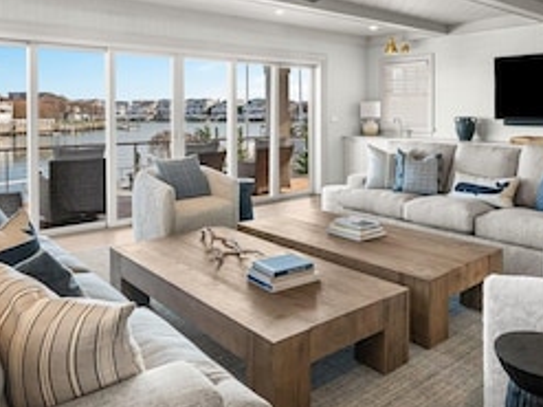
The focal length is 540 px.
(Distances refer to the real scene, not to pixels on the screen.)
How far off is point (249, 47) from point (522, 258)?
155 inches

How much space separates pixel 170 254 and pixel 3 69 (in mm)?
2881

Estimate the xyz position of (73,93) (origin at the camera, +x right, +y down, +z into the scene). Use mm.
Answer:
(-1936, -1122, 5264)

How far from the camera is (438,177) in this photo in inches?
192

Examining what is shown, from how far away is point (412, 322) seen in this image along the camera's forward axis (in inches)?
117

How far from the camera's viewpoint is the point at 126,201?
19.0 ft

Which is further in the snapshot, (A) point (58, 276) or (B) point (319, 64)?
(B) point (319, 64)

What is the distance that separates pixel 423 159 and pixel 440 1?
5.49ft

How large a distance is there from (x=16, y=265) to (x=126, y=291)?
1405 mm

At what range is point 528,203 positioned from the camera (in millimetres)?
4440

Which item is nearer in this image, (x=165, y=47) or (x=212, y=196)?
(x=212, y=196)

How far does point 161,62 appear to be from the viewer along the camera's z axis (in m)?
5.75

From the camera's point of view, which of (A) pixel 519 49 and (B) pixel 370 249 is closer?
(B) pixel 370 249

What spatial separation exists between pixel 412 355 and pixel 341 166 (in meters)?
5.09

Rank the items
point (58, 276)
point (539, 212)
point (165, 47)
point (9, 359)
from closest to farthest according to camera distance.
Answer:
point (9, 359), point (58, 276), point (539, 212), point (165, 47)

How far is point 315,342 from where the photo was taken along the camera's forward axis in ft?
7.54

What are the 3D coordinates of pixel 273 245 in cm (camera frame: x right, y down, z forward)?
(3, 23, 341)

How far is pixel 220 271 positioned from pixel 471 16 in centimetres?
482

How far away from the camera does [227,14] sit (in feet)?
19.2

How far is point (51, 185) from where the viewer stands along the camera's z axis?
17.5 feet

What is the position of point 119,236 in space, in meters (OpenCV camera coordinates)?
(-1.45, 0.26, 5.38)

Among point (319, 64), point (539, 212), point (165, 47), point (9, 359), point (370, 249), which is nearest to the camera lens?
point (9, 359)

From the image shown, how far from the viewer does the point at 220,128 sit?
21.3ft
